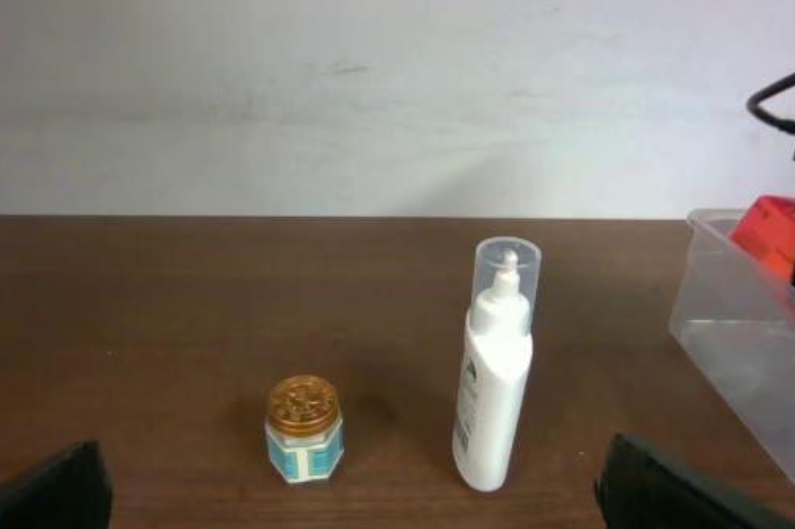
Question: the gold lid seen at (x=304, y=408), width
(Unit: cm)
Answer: 3.8

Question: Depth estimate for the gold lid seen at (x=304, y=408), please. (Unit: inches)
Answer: 10.8

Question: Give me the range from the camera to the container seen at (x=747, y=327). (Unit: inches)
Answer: 12.9

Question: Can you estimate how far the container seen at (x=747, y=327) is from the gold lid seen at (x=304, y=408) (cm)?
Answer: 28.9

